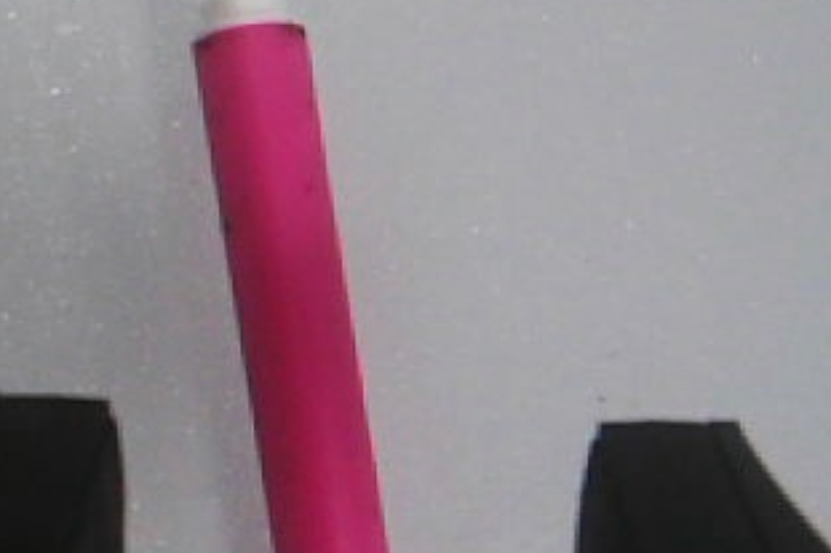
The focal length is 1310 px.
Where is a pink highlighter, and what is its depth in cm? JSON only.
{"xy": [255, 60], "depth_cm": 17.3}
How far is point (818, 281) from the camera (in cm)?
19.8
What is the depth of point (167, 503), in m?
0.18
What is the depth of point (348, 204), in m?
0.19
